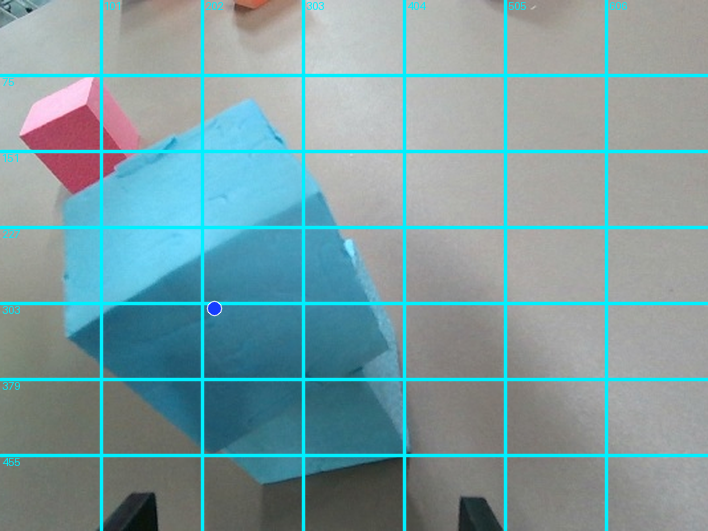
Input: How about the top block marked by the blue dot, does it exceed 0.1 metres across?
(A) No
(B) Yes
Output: A
